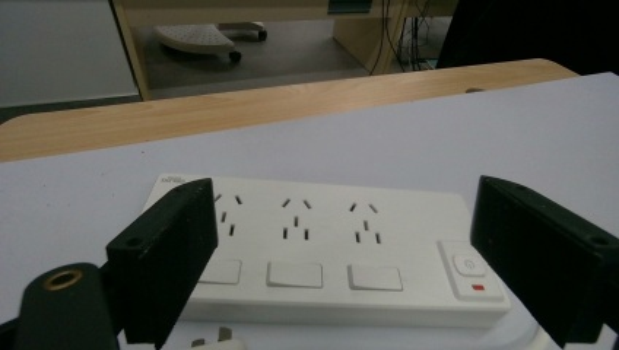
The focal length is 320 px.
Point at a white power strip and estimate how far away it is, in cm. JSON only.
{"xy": [336, 254], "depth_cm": 18.2}
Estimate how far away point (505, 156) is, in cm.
30.9
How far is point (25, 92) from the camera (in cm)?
113.3
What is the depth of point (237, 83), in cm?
154.2
